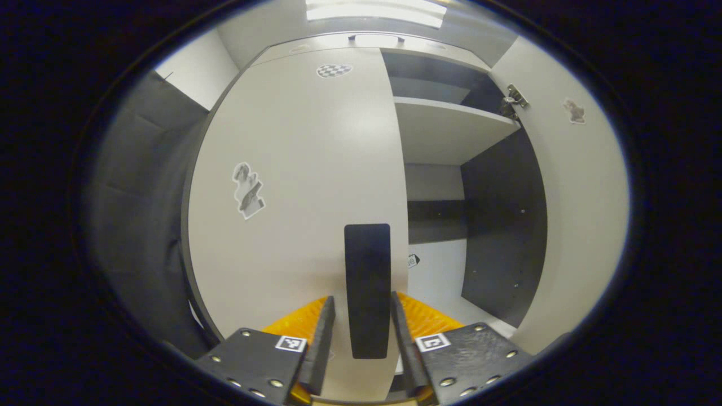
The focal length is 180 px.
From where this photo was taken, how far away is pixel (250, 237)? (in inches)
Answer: I'd estimate 6.4in.
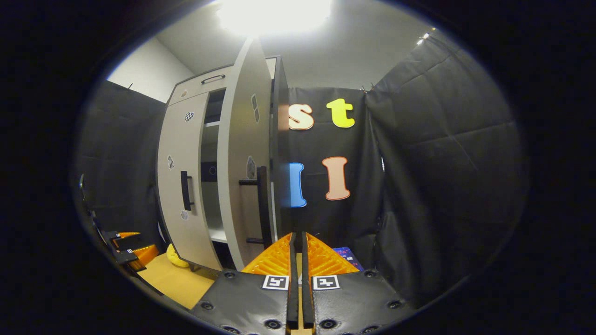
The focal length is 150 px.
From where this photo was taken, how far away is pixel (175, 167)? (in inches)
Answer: I'd estimate 14.4in.
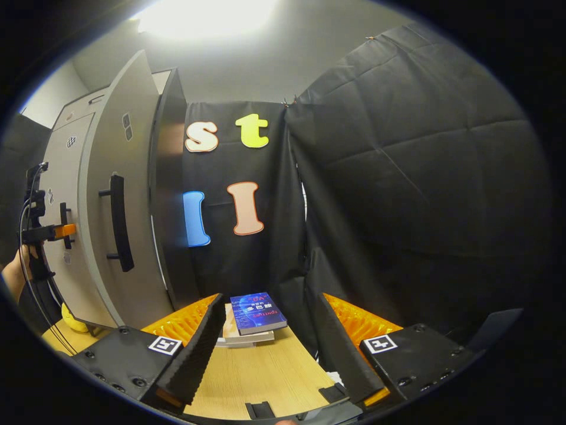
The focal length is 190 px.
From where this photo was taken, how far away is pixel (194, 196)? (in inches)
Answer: I'd estimate 35.5in.
